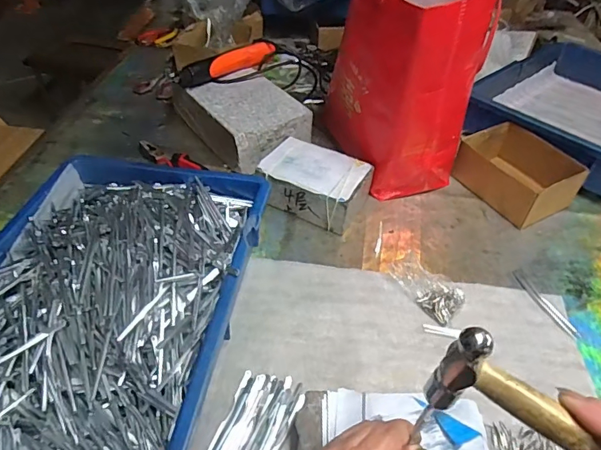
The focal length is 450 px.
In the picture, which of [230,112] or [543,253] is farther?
[230,112]

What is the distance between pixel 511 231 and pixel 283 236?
1.066 ft

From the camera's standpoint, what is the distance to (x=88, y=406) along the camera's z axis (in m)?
0.41

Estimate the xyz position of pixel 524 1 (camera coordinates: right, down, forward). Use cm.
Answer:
(59.4, -59.3, 120.2)

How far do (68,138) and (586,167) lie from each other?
0.81m

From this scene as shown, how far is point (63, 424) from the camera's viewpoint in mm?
395

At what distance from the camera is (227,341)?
0.50m

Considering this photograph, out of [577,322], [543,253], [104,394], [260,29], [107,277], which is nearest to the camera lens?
[104,394]

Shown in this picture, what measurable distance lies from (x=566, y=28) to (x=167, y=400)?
1.33m

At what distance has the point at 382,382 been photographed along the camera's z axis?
47.9 cm

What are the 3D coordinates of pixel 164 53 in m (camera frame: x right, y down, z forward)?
(-0.294, -0.371, 0.975)

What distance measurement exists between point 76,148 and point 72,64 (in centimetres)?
108.1

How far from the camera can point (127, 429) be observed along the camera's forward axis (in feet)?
1.34

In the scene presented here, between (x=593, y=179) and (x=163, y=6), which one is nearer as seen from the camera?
(x=593, y=179)

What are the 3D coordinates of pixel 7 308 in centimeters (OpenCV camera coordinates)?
(-28.6, 8.2, 44.1)

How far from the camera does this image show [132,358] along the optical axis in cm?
42.7

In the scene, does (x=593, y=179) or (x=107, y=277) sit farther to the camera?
(x=593, y=179)

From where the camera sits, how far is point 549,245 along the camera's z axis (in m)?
0.63

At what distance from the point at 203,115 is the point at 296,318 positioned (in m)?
0.37

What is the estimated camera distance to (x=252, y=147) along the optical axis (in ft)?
2.22

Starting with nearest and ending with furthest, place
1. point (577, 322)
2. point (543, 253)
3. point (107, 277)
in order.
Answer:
point (107, 277) → point (577, 322) → point (543, 253)

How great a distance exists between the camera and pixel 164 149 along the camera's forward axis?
728 mm

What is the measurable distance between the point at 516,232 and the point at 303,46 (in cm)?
64.1
